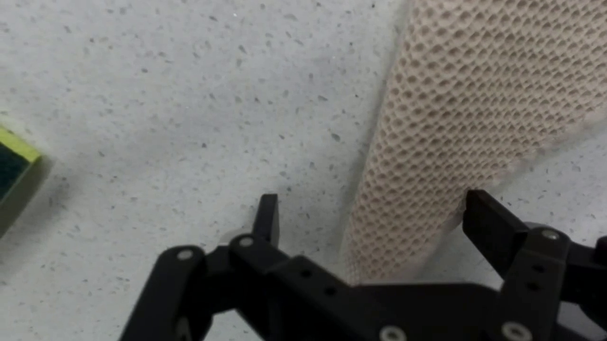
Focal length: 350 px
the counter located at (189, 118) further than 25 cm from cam no
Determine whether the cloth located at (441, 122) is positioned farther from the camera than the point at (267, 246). yes
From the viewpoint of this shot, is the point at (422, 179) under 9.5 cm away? no
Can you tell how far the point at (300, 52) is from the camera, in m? The point at (300, 52) sits about 0.146 m away.
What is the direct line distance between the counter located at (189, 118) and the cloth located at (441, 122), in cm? About 11.0 cm.
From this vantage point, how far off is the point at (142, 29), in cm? 14.1 cm.
